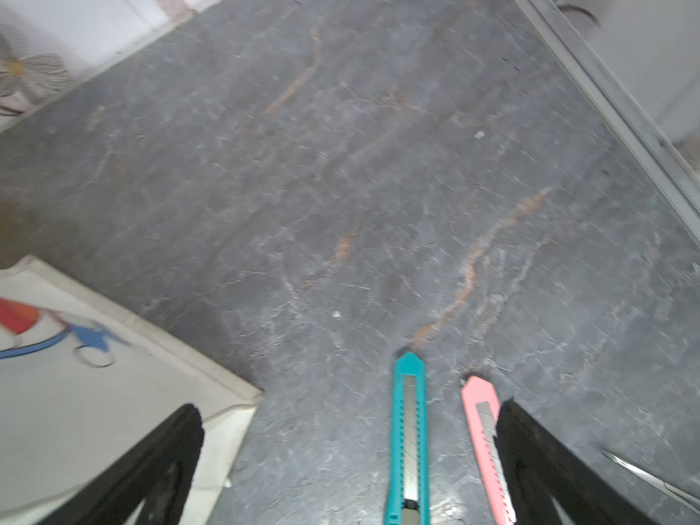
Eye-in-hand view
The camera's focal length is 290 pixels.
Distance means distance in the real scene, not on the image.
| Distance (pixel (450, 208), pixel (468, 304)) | 8.1 cm |
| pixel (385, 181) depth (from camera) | 28.6 cm |
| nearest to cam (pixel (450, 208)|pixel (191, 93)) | pixel (450, 208) |
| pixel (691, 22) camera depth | 23.2 cm |
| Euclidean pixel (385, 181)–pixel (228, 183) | 16.8 cm |
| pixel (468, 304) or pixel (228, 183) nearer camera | pixel (468, 304) |
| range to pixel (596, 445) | 22.1 cm |
